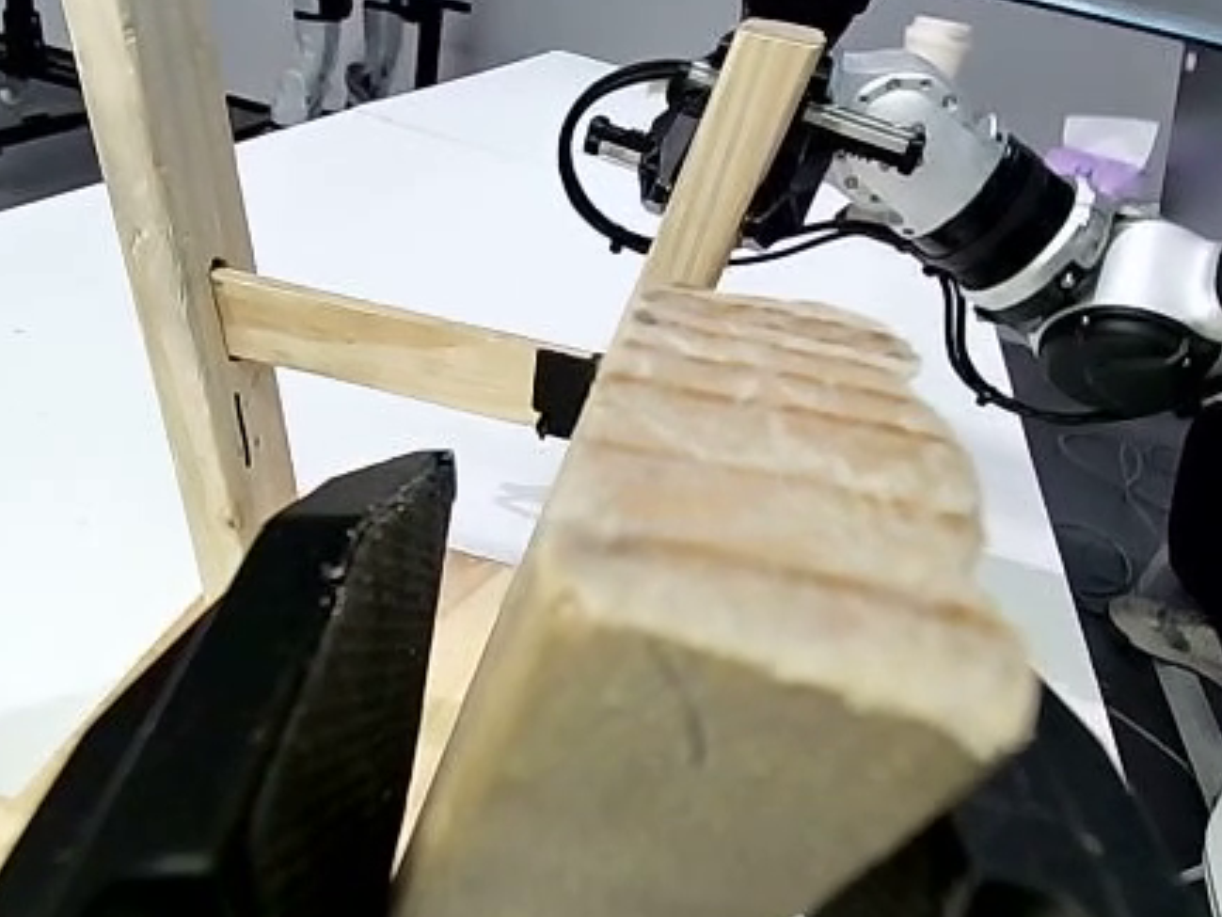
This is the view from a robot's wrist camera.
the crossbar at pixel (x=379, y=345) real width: 2 centimeters.
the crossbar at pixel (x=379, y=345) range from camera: 22 centimeters.
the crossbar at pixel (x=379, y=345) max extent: 9 centimeters.
